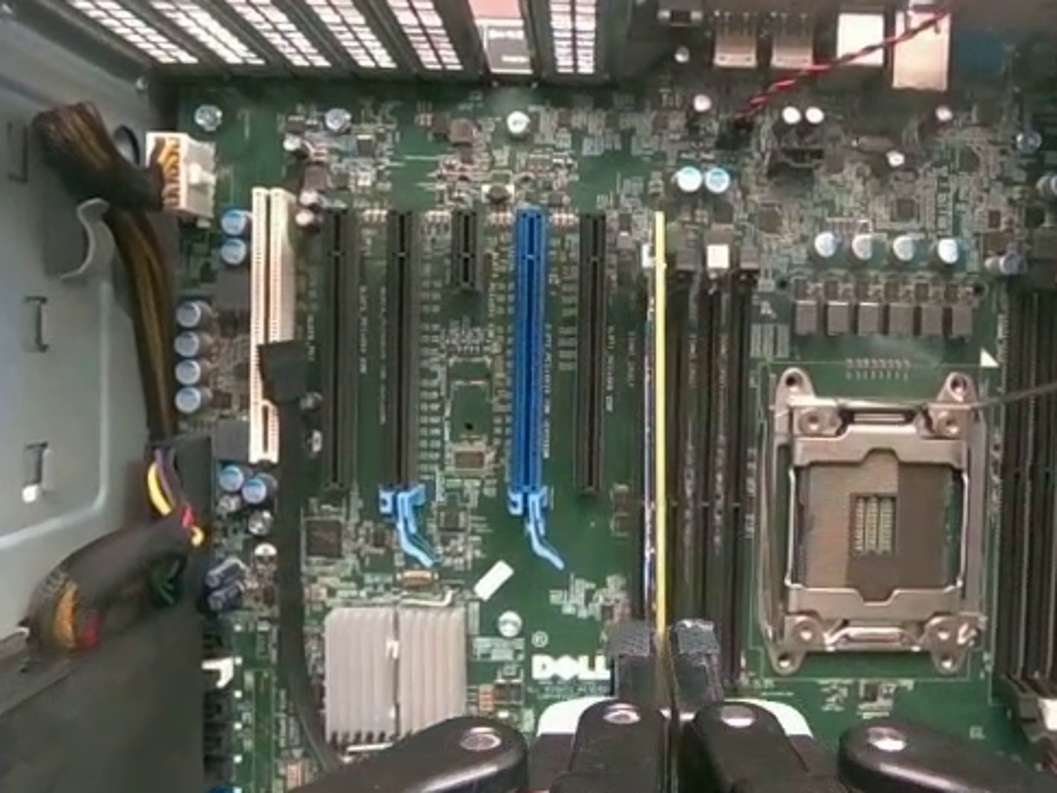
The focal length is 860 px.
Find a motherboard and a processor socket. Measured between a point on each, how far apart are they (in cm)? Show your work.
Motherboard: pixel (685, 419), depth ≈ 28.4 cm
Processor socket: pixel (872, 493), depth ≈ 28.6 cm
Difference across the image ≈ 6.8 cm
Depth difference = 28.6 - 28.4 = 0.2 cm
Straight-line distance = √(difference across the image² + depth difference²) = √(6.8² + 0.2²) = 6.8 cm
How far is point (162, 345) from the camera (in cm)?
27.0
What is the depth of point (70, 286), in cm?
23.5
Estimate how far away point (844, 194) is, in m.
0.286
